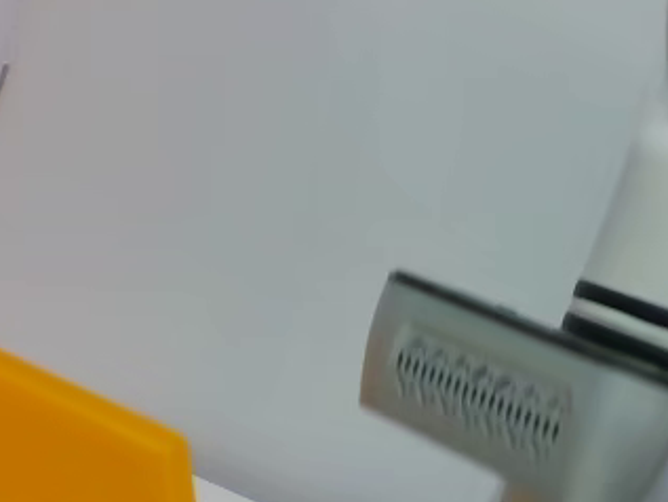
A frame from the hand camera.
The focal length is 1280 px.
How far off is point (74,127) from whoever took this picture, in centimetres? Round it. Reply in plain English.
The camera sees point (74,127) at a depth of 85 cm.
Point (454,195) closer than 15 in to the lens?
no
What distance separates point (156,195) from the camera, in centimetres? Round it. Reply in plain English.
Point (156,195) sits 86 cm from the camera.
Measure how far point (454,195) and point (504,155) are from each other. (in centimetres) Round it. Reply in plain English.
Point (454,195) and point (504,155) sit about 4 cm from each other.
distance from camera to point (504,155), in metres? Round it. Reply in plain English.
Looking through the camera, point (504,155) is about 0.83 m away.
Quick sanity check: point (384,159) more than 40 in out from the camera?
no
